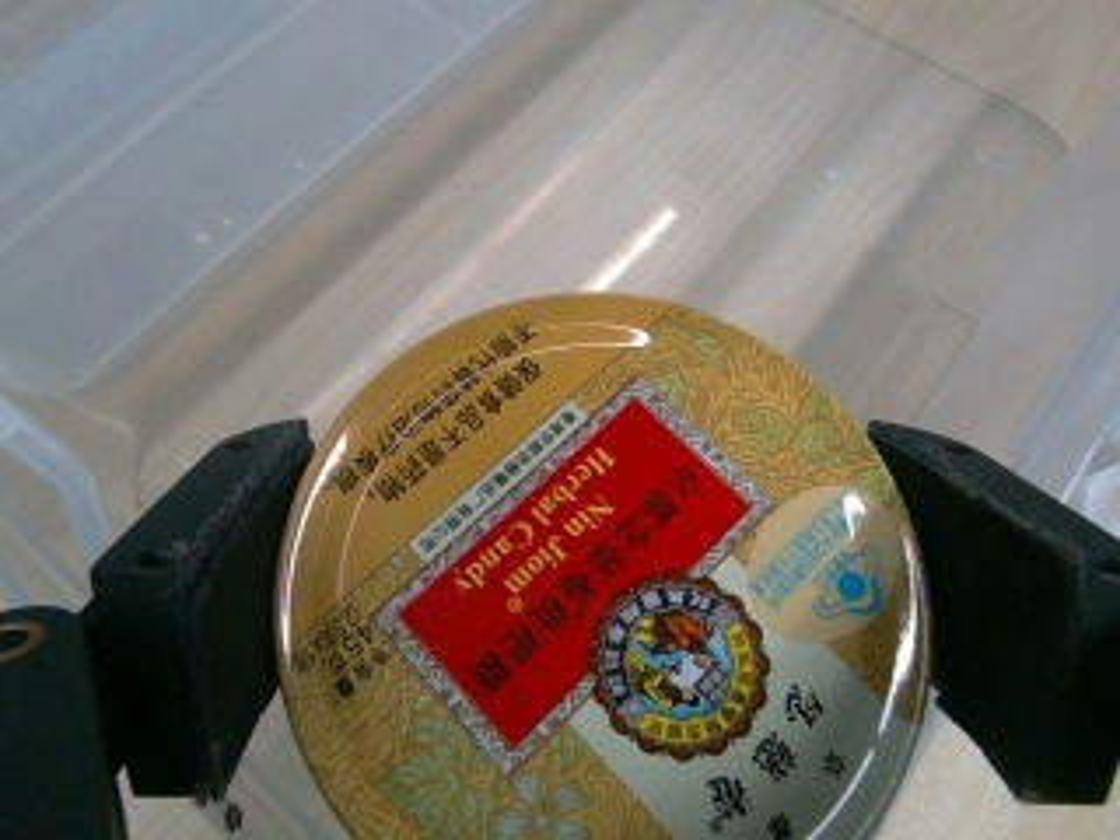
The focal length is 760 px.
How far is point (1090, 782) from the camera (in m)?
0.070
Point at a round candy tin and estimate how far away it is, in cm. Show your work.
Position in the image: (603, 593)
Endpoints: (285, 565), (915, 565)
Size in the image = 915 - 285 = 630 px
Actual size: about 6.5 cm
Depth = focal length * actual size / size in the image = 760 * 6.5 / 630 = 7.8 cm
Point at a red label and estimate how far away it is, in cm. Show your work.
Position in the image: (635, 505)
Endpoints: (457, 681), (689, 449)
Size in the image = sqrt((689 - 457)^2 + (681 - 449)^2) = 328 px
Actual size: about 3.4 cm
Depth = focal length * actual size / size in the image = 760 * 3.4 / 328 = 7.9 cm
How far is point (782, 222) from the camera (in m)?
0.258
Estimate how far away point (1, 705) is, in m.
0.055
